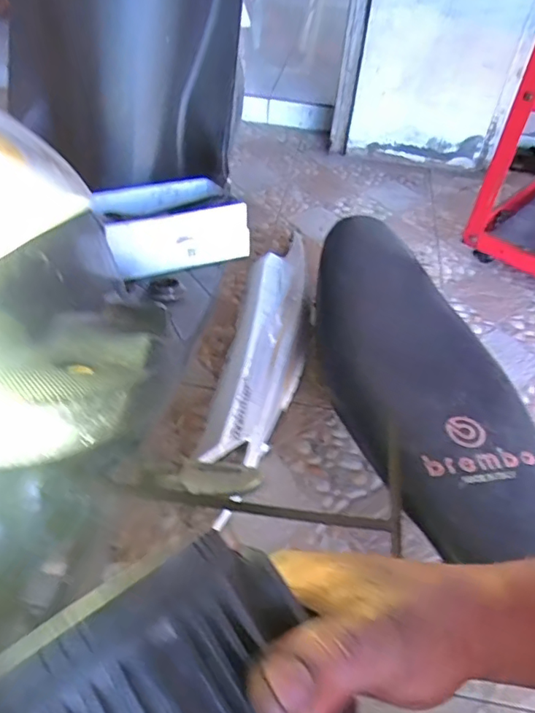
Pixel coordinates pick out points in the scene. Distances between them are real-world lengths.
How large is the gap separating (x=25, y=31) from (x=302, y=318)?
2.049 ft

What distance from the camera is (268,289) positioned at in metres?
0.971

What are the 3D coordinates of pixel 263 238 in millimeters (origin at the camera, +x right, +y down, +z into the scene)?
(-11, -290, 1305)

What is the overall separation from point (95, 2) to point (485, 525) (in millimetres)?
824

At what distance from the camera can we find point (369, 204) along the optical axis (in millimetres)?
1464

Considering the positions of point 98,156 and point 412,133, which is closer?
point 98,156

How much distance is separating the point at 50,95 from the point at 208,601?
853mm

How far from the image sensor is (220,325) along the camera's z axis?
1.042 m

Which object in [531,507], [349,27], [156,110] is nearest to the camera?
[531,507]

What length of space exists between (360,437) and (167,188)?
1.575ft

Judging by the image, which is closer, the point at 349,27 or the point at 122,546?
the point at 122,546

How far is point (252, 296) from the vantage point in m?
0.951

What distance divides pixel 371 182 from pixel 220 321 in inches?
31.27

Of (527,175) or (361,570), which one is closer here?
(361,570)

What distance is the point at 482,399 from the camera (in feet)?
2.429

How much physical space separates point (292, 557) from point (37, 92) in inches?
32.86

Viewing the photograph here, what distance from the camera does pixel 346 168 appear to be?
161.7 centimetres

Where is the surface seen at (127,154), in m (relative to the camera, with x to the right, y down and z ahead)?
(-0.222, -0.321, 0.846)

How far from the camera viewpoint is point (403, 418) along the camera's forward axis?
0.695 metres

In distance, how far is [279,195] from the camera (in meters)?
1.444

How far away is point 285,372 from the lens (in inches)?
34.75

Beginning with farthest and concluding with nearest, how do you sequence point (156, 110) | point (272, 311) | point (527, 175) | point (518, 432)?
point (527, 175), point (272, 311), point (156, 110), point (518, 432)

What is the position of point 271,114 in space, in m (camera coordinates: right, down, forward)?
(0.014, -0.819, 1.813)
